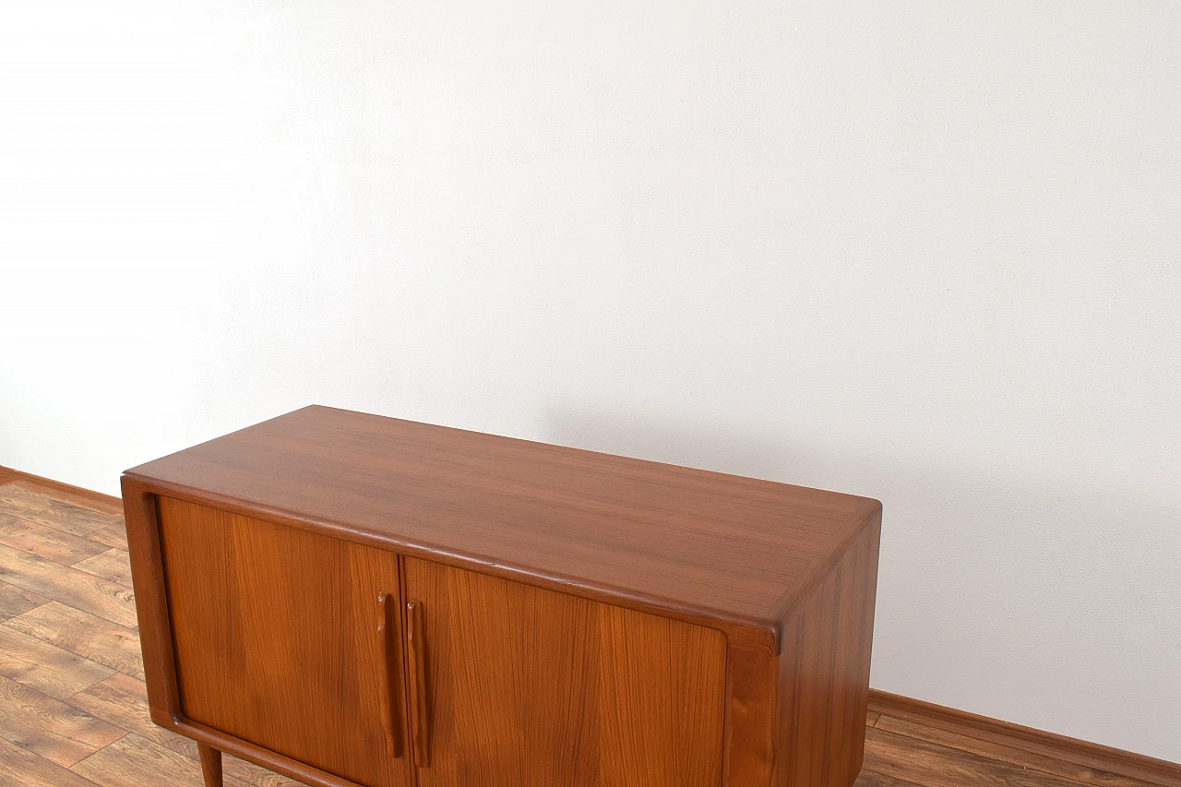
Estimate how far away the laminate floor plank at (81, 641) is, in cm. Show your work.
Opposite edges: (0, 623), (142, 676)
Actual size ≈ 37.8 cm
Size in the image = √((142 - 0)² + (676 - 623)²) = 152 px
Focal length ≈ 990 px
Depth = focal length · actual size / size in the image = 990 · 37.8 / 152 = 246.2 cm
